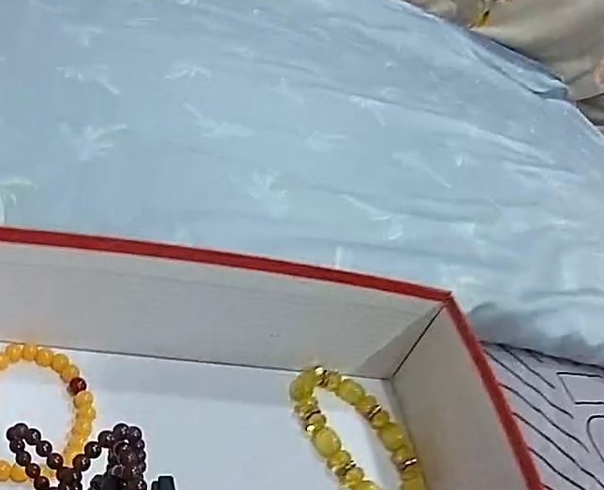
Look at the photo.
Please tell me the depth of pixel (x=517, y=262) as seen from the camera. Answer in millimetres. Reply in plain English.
From the viewpoint of this photo, pixel (x=517, y=262) is 415 millimetres away.
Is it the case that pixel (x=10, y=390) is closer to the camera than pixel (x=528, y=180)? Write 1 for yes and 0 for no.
1
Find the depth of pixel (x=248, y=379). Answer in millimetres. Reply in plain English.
The estimated depth of pixel (x=248, y=379) from the camera is 267 millimetres.
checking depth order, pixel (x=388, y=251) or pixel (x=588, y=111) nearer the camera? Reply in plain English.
Comparing pixel (x=388, y=251) with pixel (x=588, y=111), the nearer to the camera is pixel (x=388, y=251).
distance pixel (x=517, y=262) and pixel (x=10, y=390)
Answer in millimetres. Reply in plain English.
distance from pixel (x=517, y=262) to pixel (x=10, y=390) is roughly 353 millimetres
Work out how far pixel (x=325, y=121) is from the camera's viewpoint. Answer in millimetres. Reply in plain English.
The distance from the camera to pixel (x=325, y=121) is 468 millimetres.
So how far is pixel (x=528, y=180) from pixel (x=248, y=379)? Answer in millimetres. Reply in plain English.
Straight-line distance, pixel (x=528, y=180) to pixel (x=248, y=379): 453 millimetres.
